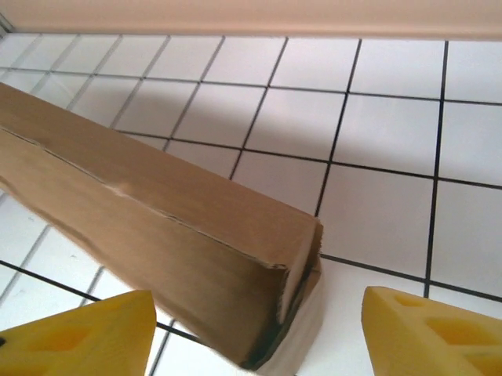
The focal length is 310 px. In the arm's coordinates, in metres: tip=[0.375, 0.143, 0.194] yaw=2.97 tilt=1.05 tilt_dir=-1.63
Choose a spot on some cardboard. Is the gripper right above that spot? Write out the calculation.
Cardboard: pixel (239, 280)
Going straight down, the gripper lands at: (267, 316)
Offset right in the image: about -0.009 m
Offset up in the image: about 0.013 m
Image right, in the arm's axes = (cos(yaw), sin(yaw)) = (cos(2.97), sin(2.97)) = (-0.985, 0.171)
Image up, in the arm's axes = (-sin(yaw), cos(yaw)) = (-0.171, -0.985)
Move = offset right * image right + offset up * image up = -0.009 * (-0.985, 0.171) + 0.013 * (-0.171, -0.985) = (0.007, -0.014) m
Goal = tip + move = (0.375, 0.143) + (0.007, -0.014) = (0.382, 0.129) m
Length of the move = sqrt(0.007^2 + (-0.014)^2) = 0.016 m
Lined up (within 0.02 m)? 0.016 < 0.02, so yes
